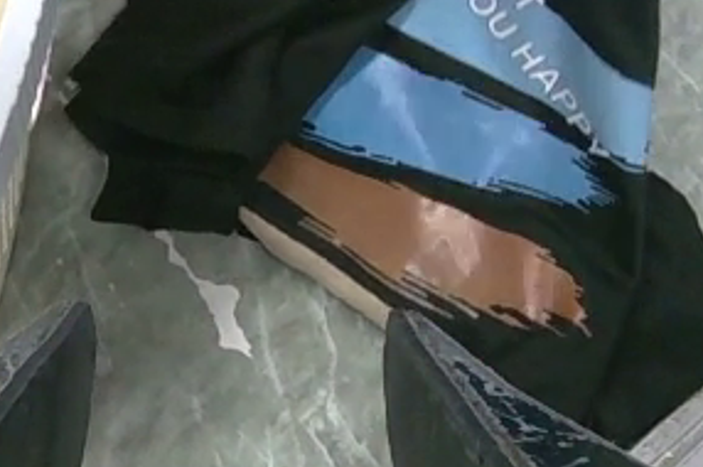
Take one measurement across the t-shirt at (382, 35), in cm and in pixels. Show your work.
Real size ≈ 22.7 cm
Edges: (74, 74), (657, 1)
Size in pixels = sqrt((657 - 74)^2 + (74 - 1)^2) = 588 px
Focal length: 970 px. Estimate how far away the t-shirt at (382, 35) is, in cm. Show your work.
Distance = focal length * real size / size in pixels = 970 * 22.7 / 588 = 37.4 cm
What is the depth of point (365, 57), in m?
0.412
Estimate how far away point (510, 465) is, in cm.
9.1
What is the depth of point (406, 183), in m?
0.404
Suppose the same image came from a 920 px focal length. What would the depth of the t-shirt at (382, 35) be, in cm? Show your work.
Distance = focal length * real size / size in pixels = 920 * 22.7 / 588 = 35.5 cm
